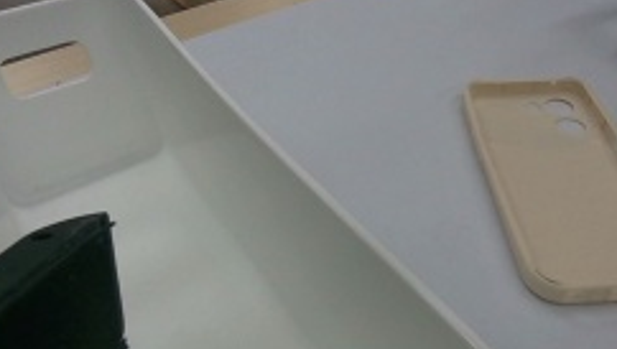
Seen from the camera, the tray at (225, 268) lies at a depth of 0.259 meters.
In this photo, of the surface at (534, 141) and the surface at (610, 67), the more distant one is the surface at (610, 67).
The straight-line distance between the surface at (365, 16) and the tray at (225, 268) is 0.278 meters.
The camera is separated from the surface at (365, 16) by 0.458 meters.
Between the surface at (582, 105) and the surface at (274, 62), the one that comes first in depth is the surface at (582, 105).
